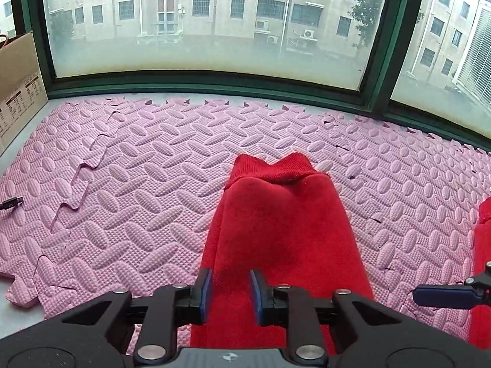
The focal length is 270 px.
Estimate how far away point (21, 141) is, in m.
0.300
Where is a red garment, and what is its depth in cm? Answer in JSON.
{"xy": [279, 221], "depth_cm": 19.5}
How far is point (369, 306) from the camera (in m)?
0.079
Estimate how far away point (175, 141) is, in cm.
28.5
